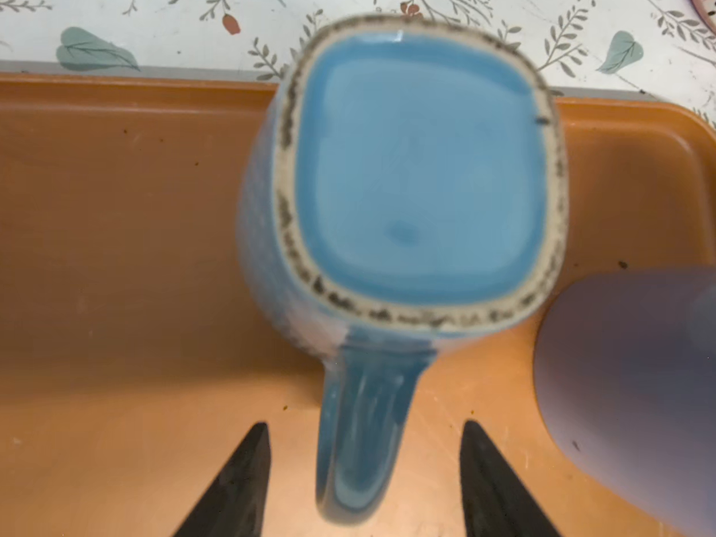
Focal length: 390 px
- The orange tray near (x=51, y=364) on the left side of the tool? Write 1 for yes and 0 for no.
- 1
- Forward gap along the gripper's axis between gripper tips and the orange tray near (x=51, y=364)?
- ~4.4 cm
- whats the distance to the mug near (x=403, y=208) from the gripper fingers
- ~6.2 cm
